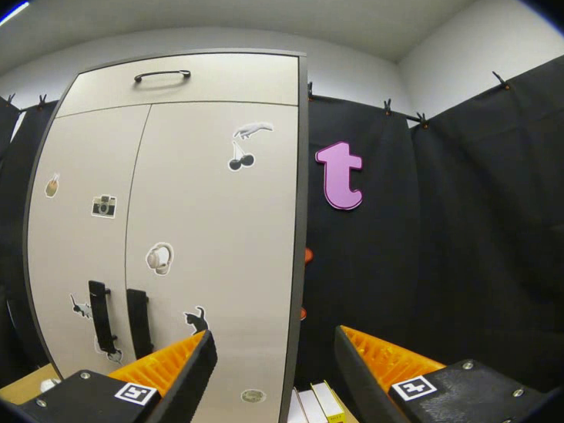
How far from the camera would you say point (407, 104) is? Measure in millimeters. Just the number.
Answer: 1720
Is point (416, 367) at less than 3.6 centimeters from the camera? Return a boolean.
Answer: false
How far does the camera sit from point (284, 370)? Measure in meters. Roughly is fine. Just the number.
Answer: 0.32
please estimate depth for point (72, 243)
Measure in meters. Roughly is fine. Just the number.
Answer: 0.28
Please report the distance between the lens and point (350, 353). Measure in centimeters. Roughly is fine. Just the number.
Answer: 11
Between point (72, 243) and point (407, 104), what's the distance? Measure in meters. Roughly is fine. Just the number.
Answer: 2.30
